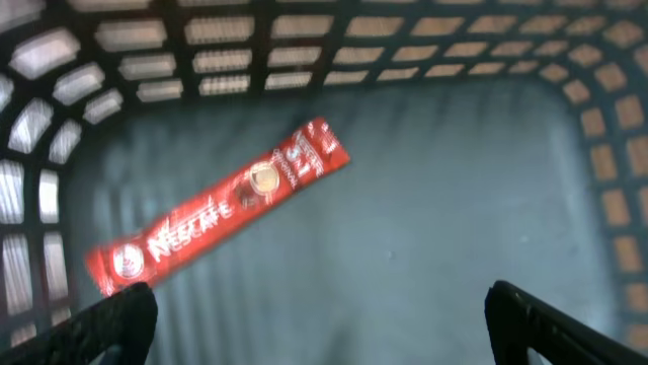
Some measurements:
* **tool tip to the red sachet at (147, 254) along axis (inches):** 2.7
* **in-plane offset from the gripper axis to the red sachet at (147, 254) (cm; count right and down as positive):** (-9.3, 3.8)
